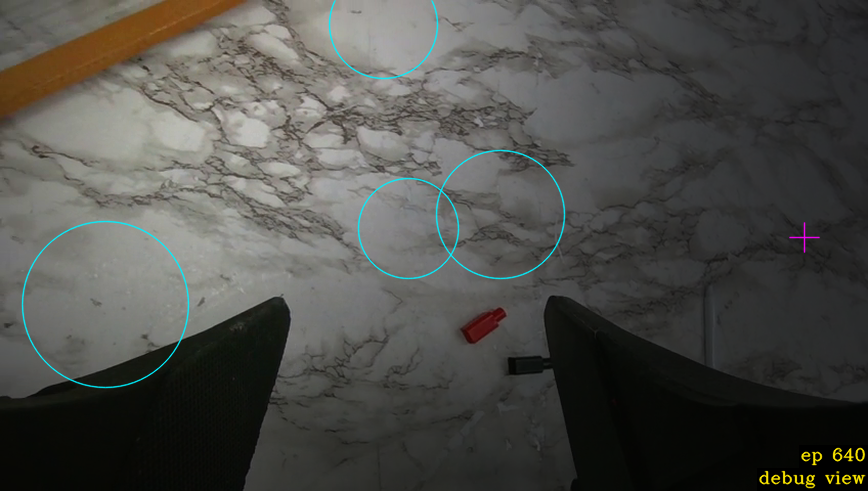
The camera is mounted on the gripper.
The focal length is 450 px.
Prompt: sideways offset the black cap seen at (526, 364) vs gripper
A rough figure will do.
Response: That's 73 mm to the right.

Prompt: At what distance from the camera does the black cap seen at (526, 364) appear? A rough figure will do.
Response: It's 324 mm away.

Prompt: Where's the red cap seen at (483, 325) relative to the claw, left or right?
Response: Right for the red cap seen at (483, 325).

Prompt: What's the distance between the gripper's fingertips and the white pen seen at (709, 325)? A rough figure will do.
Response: I estimate 356 mm.

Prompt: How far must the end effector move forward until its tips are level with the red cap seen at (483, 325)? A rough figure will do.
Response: 81 mm forward.

